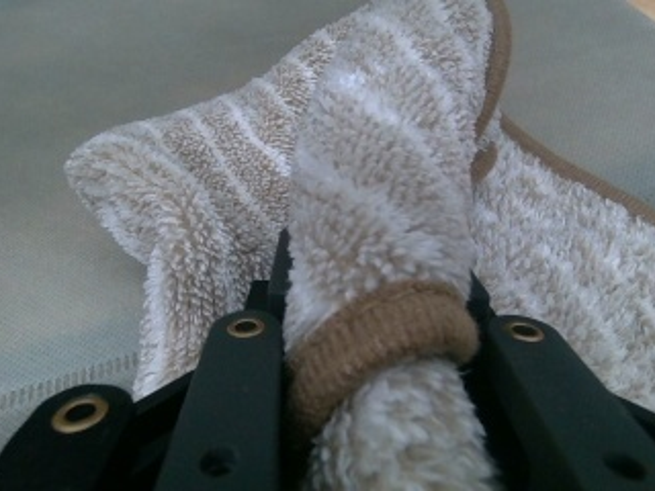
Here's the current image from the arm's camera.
- Range to point (351, 109)?
- 3.8 in
- Which is nearest the camera out of the beige striped towel at pixel (381, 154) and point (44, 393)?
- The beige striped towel at pixel (381, 154)
- Not the pixel distance, the real one: how far is point (44, 393) from the beige striped towel at pixel (381, 154)?
- 4.1 in
- I need to know if point (58, 354) is closer than 3 in to the camera. Reply YES or NO.
- NO
- How far does point (617, 46) lie from the point of view of this shot?
- 7.5 in
